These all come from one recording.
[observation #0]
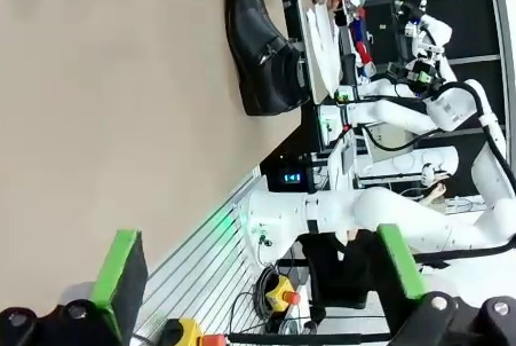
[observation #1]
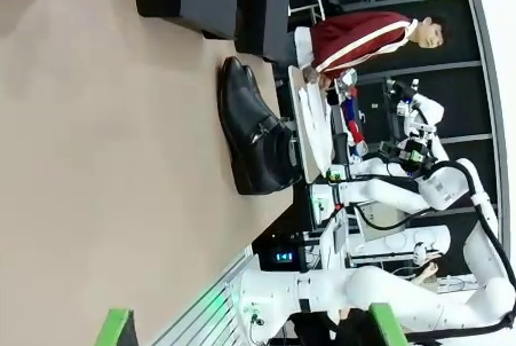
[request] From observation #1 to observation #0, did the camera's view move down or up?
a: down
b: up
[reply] a
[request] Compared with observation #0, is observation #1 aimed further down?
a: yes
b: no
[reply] b
